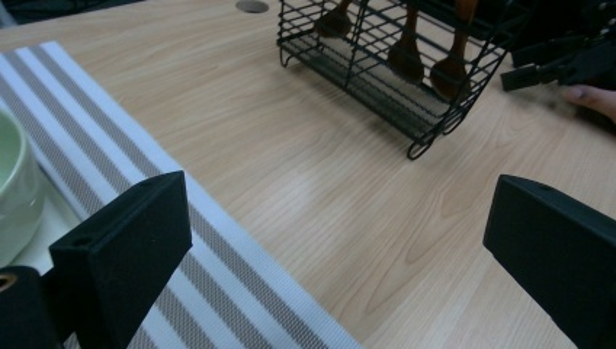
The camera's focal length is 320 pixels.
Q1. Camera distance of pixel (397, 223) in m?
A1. About 0.249 m

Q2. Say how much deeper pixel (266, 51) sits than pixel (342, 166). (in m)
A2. About 0.108 m

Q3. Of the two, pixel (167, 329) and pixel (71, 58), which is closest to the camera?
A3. Pixel (167, 329)

